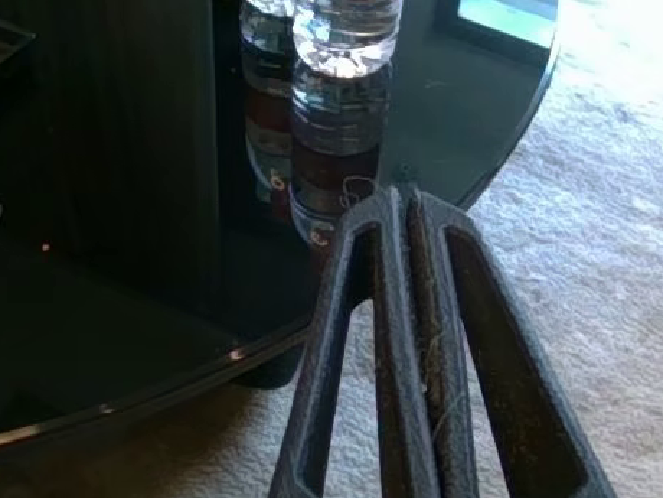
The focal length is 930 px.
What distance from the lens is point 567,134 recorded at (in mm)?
1256

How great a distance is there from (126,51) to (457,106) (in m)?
0.21

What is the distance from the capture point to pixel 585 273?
1.09 m

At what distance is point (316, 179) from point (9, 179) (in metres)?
0.17

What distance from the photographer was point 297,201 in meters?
0.51

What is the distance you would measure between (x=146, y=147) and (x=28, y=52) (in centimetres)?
11.1

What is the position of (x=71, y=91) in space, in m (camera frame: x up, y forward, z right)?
(0.095, 0.561, -0.157)

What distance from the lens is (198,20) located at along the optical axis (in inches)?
24.27

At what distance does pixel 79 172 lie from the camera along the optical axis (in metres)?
0.52

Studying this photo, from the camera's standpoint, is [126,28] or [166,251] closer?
[166,251]

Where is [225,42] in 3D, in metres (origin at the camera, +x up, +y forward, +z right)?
(0.133, 0.602, -0.069)

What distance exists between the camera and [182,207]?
499 mm

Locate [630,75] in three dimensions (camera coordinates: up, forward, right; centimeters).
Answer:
(25.3, 135.7, 43.7)

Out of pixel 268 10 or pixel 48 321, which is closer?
pixel 48 321

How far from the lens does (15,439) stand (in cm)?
40.4

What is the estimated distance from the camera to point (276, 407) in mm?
946

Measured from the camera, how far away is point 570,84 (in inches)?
52.38

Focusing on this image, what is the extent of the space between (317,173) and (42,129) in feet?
0.53

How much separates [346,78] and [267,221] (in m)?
0.13
